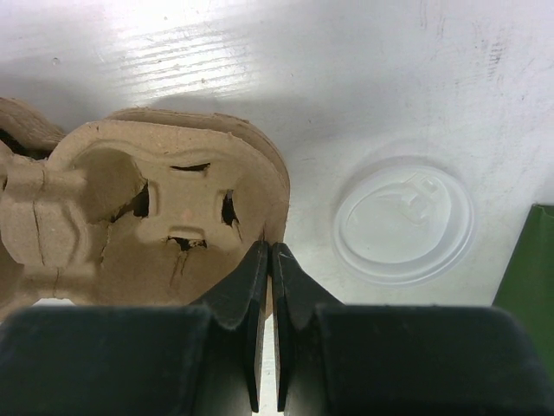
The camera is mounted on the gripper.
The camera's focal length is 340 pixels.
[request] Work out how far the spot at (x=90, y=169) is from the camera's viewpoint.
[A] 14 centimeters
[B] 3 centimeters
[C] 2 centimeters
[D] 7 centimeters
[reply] A
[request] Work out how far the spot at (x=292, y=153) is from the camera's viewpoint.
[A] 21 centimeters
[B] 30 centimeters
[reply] A
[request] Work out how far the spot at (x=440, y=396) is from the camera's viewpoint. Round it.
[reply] 3 centimeters
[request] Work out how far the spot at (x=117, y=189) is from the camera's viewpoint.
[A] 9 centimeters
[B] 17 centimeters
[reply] B
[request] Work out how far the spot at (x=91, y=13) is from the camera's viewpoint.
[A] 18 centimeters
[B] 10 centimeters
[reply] A
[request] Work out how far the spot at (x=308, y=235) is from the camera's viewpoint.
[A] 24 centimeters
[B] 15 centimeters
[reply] A
